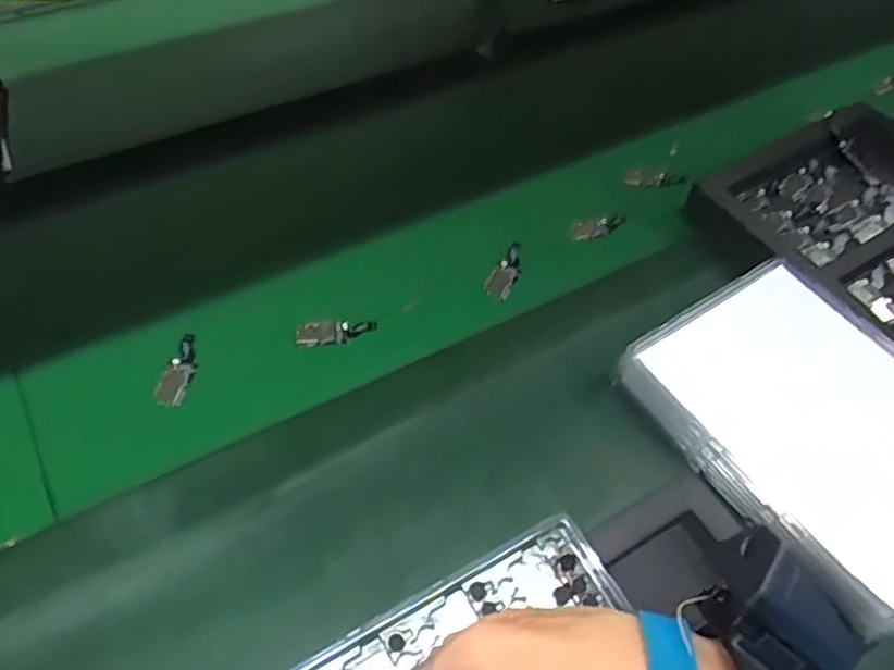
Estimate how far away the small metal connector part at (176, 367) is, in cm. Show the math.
Edge pixels: (194, 334), (159, 404)
Actual span ≈ 5.5 cm
Span in pixels = √((194 − 159)² + (404 − 334)²) = 78 px
Focal length ≈ 700 px
Distance from the camera = focal length × actual span ÷ span in pixels = 700 × 5.5 ÷ 78 = 49.4 cm
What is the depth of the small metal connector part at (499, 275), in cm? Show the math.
Edge pixels: (520, 244), (492, 296)
Actual span ≈ 4.8 cm
Span in pixels = √((520 − 492)² + (296 − 244)²) = 59 px
Distance from the camera = focal length × actual span ÷ span in pixels = 700 × 4.8 ÷ 59 = 56.9 cm
